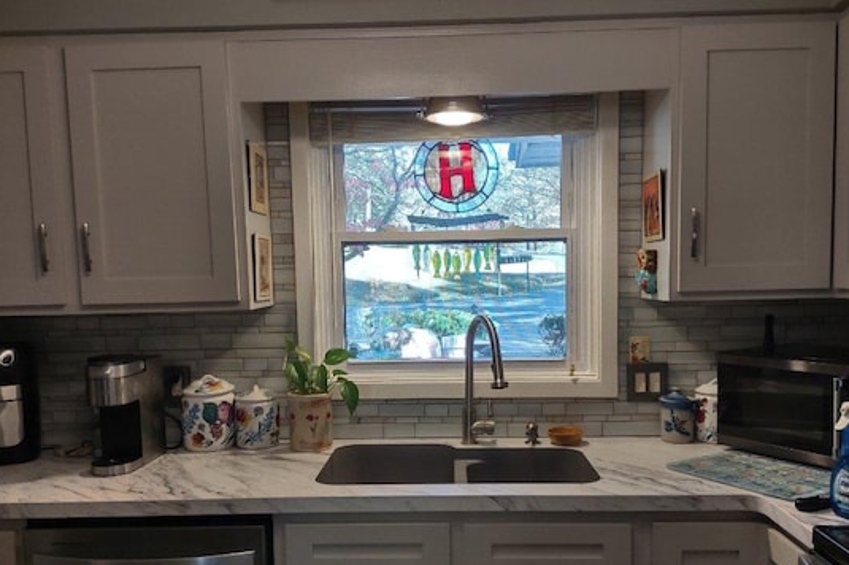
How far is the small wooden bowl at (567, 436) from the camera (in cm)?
206.4
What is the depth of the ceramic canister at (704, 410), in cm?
207.0
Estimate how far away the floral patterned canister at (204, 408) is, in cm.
207.0
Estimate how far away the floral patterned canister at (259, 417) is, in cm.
209.0
